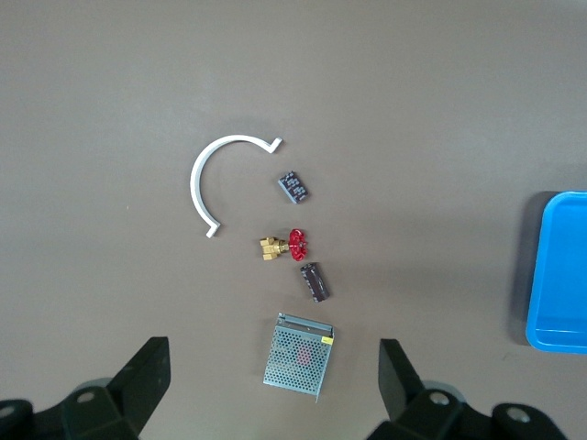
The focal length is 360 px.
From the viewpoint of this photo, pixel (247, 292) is 0.624m away.
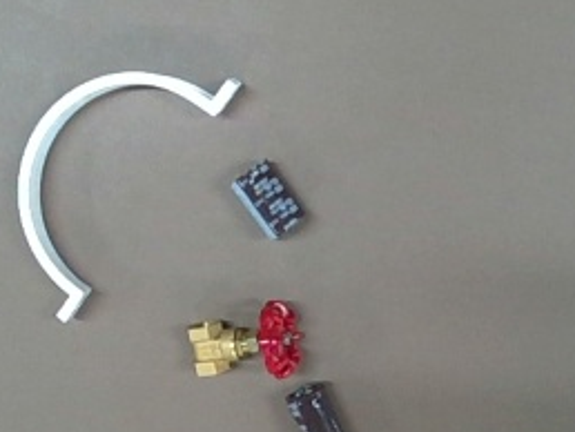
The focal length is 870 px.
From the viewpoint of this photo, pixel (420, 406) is 0.599m away.
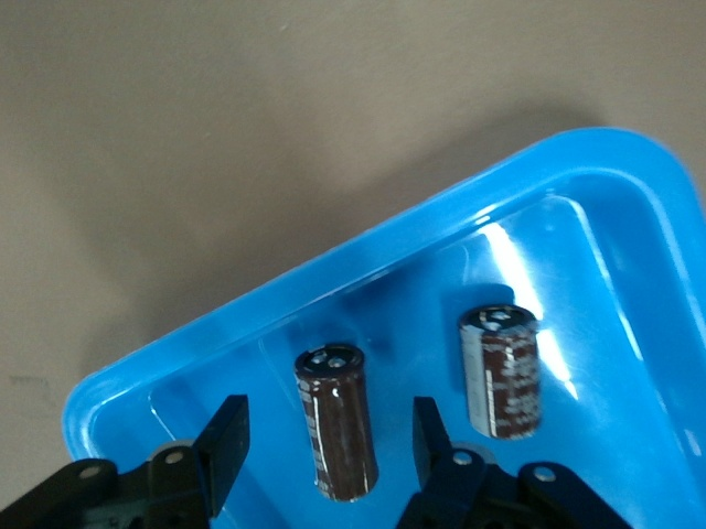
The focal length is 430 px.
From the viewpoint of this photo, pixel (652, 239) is 0.143m away.
